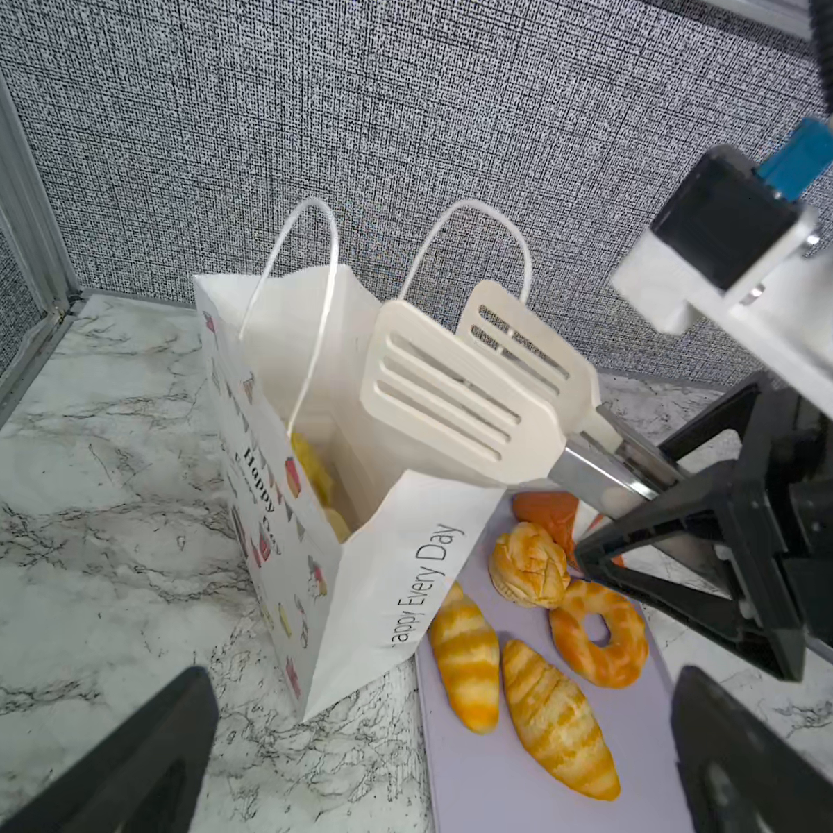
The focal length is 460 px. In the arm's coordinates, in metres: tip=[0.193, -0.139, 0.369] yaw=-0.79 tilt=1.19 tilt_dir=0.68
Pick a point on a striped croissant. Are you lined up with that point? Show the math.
Striped croissant: at (462, 637)
Spot straight below the gripper: (321, 815)
Offset right in the image ≈ 0.111 m
Offset up in the image ≈ 0.122 m
Image right, in the arm's axes = (cos(yaw), sin(yaw)) = (cos(-0.79), sin(-0.79)) = (0.704, -0.710)
Image up, in the arm's axes = (-sin(yaw), cos(yaw)) = (0.710, 0.704)
Move = offset right × image right + offset up × image up = 0.111 × (0.704, -0.710) + 0.122 × (0.710, 0.704) = (0.165, 0.007) m
Target = tip + move = (0.193, -0.139) + (0.165, 0.007) = (0.358, -0.132) m
Distance to move = √(0.165² + 0.007²) = 0.165 m
Lined up (within 0.02 m)? 0.165 ≥ 0.02, so no
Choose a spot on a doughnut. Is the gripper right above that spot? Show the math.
Doughnut: at (610, 666)
Spot straight below the gripper: (321, 815)
Offset right in the image ≈ 0.266 m
Offset up in the image ≈ 0.109 m
Image right, in the arm's axes = (cos(yaw), sin(yaw)) = (cos(-0.79), sin(-0.79)) = (0.704, -0.710)
Image up, in the arm's axes = (-sin(yaw), cos(yaw)) = (0.710, 0.704)
Move = offset right × image right + offset up × image up = 0.266 × (0.704, -0.710) + 0.109 × (0.710, 0.704) = (0.265, -0.112) m
Target = tip + move = (0.193, -0.139) + (0.265, -0.112) = (0.458, -0.251) m
Distance to move = √(0.265² + (-0.112)²) = 0.288 m
Lined up (within 0.02 m)? 0.288 ≥ 0.02, so no
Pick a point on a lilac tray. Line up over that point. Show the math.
Lilac tray: at (495, 791)
Spot straight below the gripper: (321, 815)
Offset right in the image ≈ 0.144 m
Offset up in the image ≈ 0.015 m
Image right, in the arm's axes = (cos(yaw), sin(yaw)) = (cos(-0.79), sin(-0.79)) = (0.704, -0.710)
Image up, in the arm's axes = (-sin(yaw), cos(yaw)) = (0.710, 0.704)
Move = offset right × image right + offset up × image up = 0.144 × (0.704, -0.710) + 0.015 × (0.710, 0.704) = (0.112, -0.092) m
Target = tip + move = (0.193, -0.139) + (0.112, -0.092) = (0.305, -0.231) m
Distance to move = √(0.112² + (-0.092)²) = 0.145 m
Lined up before the move (within 0.02 m)? 0.145 ≥ 0.02, so no
